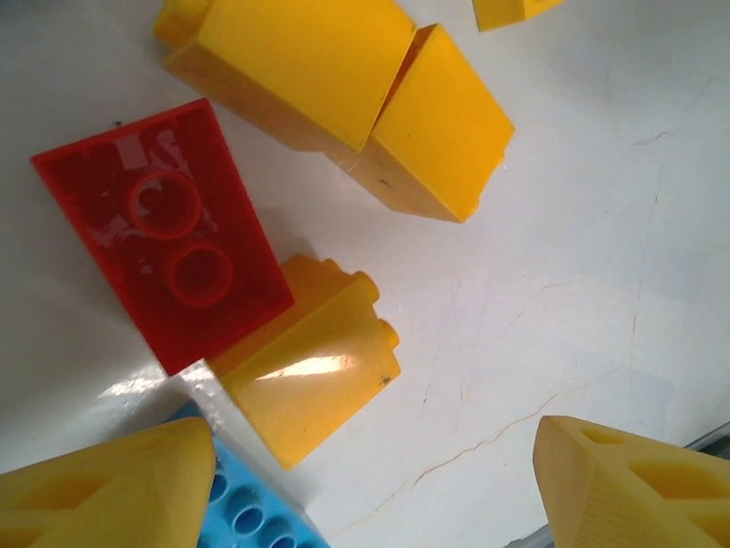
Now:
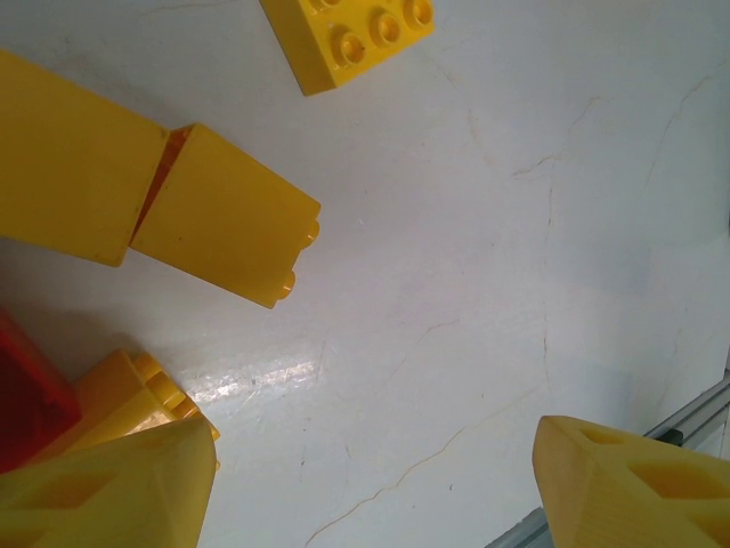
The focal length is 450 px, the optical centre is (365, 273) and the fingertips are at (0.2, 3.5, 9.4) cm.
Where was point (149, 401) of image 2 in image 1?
[362, 293]
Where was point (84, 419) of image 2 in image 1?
[297, 304]
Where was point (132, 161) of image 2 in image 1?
[387, 50]
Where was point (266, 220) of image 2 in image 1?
[473, 135]
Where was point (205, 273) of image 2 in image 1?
[422, 176]
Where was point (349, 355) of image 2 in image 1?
[477, 300]
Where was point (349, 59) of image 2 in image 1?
out of view
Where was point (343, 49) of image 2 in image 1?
out of view
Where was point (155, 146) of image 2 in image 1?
[405, 39]
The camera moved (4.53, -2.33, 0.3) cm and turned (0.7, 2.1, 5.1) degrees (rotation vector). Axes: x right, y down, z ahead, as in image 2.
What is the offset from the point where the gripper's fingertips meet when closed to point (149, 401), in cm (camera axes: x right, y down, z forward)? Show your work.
In image 1: (362, 293)
Lens distortion: small
Corrected for the turn = (362, 293) rotated by (-0.7, -2.1, -5.1) degrees = (348, 299)
Parallax in x = 348 - 149 = 199 px
Pixels from centre = 348 - 365 = -17 px
Depth = (focal length * move right - pixels from centre * move ahead) / parallax = (450 * 4.53 - (-17) * 0.3) / 199 = (2038.5 - (-5.1)) / 199 = 2043.6 / 199 = 10.3 cm
Right of the camera = (x - centre x) * depth / focal length = (149 - 365) * 10.3 / 450 = -4.9 cm
Down from the camera = (y - centre y) * depth / focal length = (401 - 273) * 10.3 / 450 = 2.9 cm
From the fingertips = (right, down, depth) - fingertips = (-4.9, 2.9, 10.3) - (0.2, 3.5, 9.4) = (-5.1, -0.6, 0.9) cm
Between the fingers? no
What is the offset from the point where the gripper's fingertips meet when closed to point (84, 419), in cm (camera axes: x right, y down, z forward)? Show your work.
In image 1: (297, 304)
Lens distortion: small
Corrected for the turn = (297, 304) rotated by (-0.7, -2.1, -5.1) degrees = (283, 316)
Parallax in x = 283 - 84 = 199 px
Pixels from centre = 283 - 365 = -82 px
Depth = (focal length * move right - pixels from centre * move ahead) / parallax = (450 * 4.53 - (-82) * 0.3) / 199 = (2038.5 - (-24.6)) / 199 = 2063.1 / 199 = 10.4 cm
Right of the camera = (x - centre x) * depth / focal length = (84 - 365) * 10.4 / 450 = -6.5 cm
Down from the camera = (y - centre y) * depth / focal length = (419 - 273) * 10.4 / 450 = 3.4 cm
From the fingertips = (right, down, depth) - fingertips = (-6.5, 3.4, 10.4) - (0.2, 3.5, 9.4) = (-6.7, -0.1, 1.0) cm
Between the fingers? no
